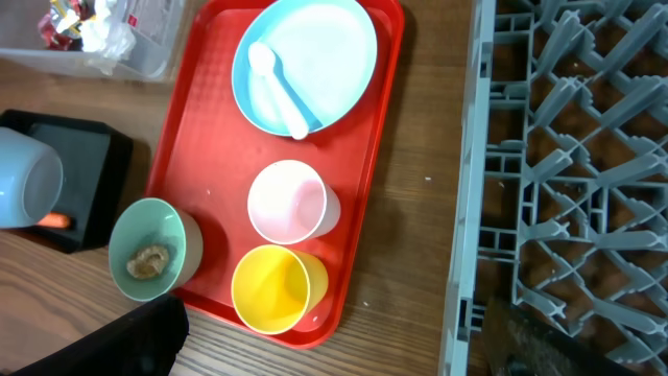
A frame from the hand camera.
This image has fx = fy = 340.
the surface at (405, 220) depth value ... 35.1 cm
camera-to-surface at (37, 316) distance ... 50.4 cm
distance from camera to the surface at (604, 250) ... 28.5 cm
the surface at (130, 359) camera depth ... 7.1 cm
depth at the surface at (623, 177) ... 26.1 cm
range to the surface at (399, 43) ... 36.6 cm
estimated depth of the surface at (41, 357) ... 48.8 cm
